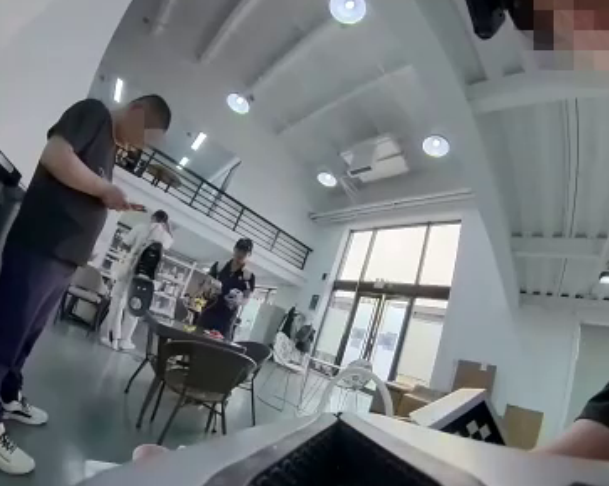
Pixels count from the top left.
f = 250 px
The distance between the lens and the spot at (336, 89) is 189 in.
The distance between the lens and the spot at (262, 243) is 255 in.
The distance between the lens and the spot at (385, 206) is 227 in.
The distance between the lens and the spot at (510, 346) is 120 in.
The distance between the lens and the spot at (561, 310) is 109 in.
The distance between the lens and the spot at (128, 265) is 99 in.
